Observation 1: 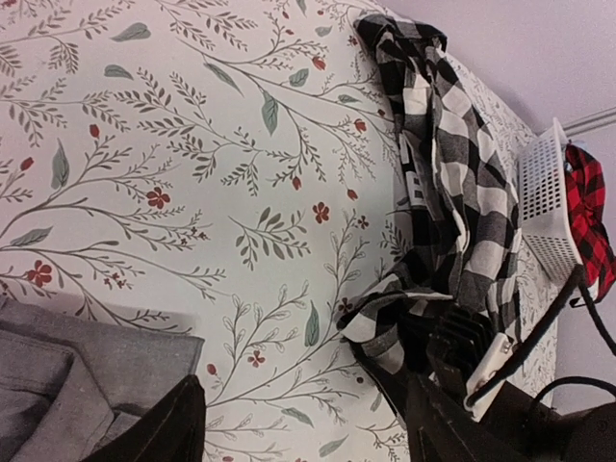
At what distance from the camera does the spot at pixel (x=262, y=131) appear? 9.7 inches
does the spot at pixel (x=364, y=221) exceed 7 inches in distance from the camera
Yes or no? yes
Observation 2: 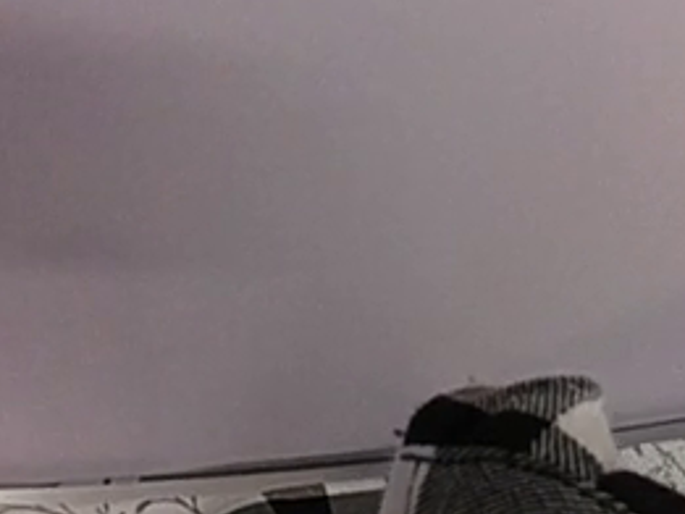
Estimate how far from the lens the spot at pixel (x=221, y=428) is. 17.2 inches
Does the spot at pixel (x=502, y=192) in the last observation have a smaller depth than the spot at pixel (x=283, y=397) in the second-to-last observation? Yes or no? no
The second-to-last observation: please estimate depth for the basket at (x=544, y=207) 17.2 inches
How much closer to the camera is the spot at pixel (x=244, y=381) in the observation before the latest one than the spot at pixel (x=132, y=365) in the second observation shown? 6.3 inches
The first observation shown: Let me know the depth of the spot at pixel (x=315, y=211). 10.3 inches
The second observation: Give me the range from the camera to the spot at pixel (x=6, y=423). 14.8 inches
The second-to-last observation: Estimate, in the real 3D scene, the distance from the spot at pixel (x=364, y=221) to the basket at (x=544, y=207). 14.6 inches
